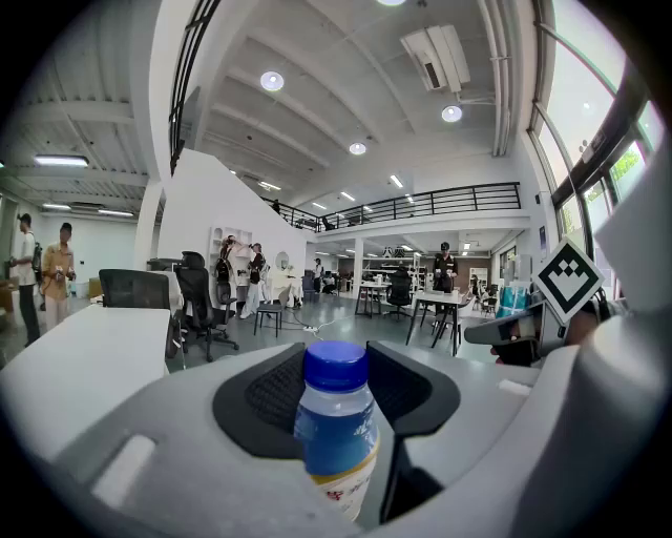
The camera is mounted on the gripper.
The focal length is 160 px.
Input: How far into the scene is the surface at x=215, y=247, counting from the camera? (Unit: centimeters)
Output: 313.3 centimeters
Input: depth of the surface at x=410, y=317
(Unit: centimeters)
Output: 357.3 centimeters
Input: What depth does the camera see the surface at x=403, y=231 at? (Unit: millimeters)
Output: 4803 millimeters
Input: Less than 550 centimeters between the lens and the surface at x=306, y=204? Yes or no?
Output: no
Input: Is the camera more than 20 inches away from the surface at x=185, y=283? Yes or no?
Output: yes
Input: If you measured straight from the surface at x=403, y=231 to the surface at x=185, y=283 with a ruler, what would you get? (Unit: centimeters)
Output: 532.5 centimeters
